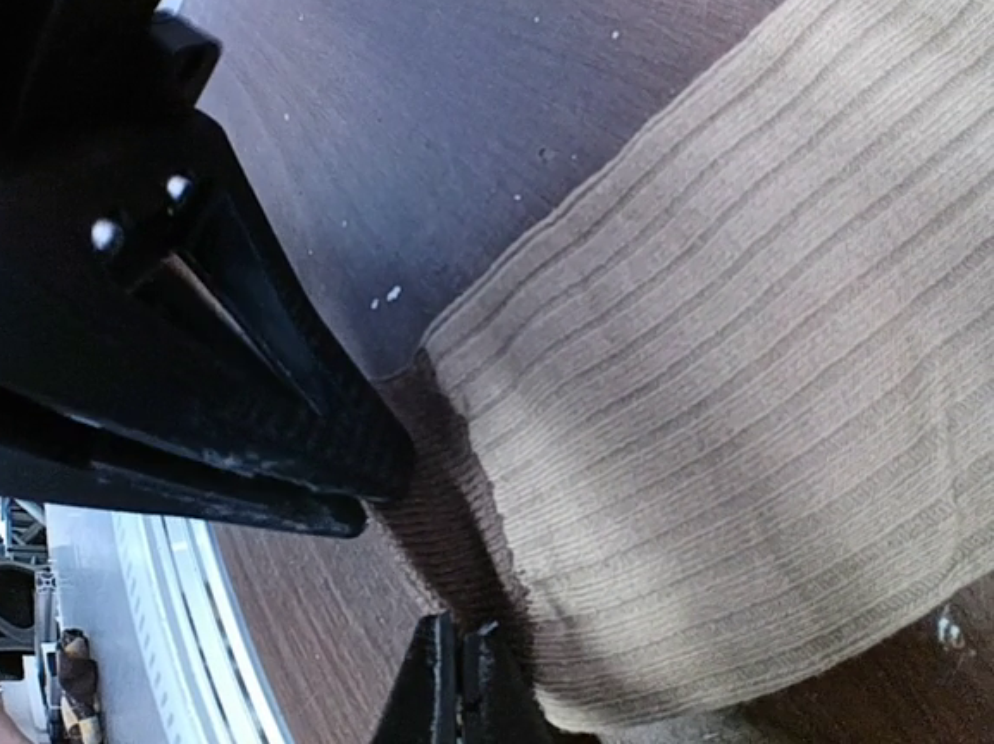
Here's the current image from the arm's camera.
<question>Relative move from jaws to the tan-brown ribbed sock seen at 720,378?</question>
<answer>Right by 3.5 cm, then up by 5.1 cm, then forward by 0.2 cm</answer>
